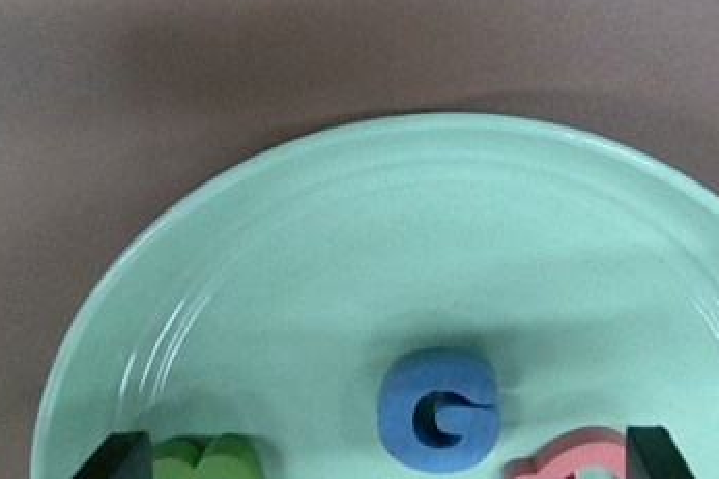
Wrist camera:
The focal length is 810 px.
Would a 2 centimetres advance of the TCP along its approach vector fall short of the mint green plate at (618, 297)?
yep
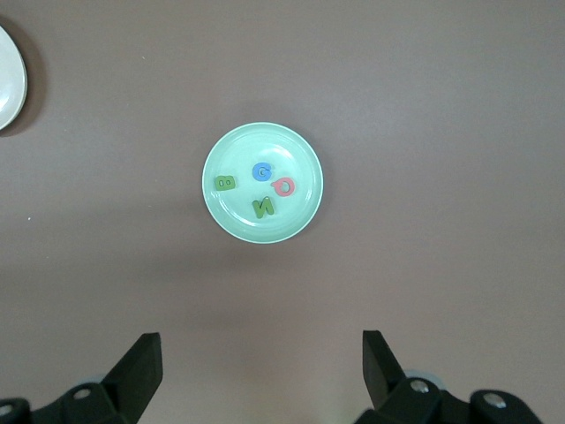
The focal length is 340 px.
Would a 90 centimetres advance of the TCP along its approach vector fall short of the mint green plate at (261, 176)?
nope
